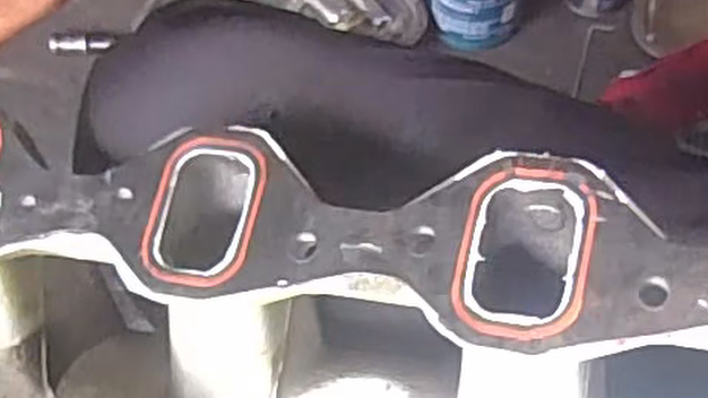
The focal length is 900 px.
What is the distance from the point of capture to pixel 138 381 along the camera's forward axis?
0.337 meters

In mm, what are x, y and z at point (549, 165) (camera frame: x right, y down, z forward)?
(58, -10, 264)

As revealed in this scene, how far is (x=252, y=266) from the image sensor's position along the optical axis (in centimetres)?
28.4

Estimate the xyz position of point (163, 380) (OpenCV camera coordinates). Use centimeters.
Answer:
(-6.8, 6.6, 32.9)

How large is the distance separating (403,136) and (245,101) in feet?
0.193

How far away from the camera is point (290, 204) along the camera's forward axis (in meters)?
0.287

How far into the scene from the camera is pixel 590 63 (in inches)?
36.79

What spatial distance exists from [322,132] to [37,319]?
5.07 inches

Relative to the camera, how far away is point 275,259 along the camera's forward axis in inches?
11.12

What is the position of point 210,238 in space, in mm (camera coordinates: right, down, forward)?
(-51, 15, 331)

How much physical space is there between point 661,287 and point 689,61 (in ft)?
2.044

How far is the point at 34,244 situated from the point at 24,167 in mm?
29

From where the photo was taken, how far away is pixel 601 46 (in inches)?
36.74

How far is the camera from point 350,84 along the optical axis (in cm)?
34.8

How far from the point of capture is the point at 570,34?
968 millimetres

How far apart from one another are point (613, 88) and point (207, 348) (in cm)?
66.5

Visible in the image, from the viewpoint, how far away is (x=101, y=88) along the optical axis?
1.174 ft

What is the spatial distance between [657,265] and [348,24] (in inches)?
28.14
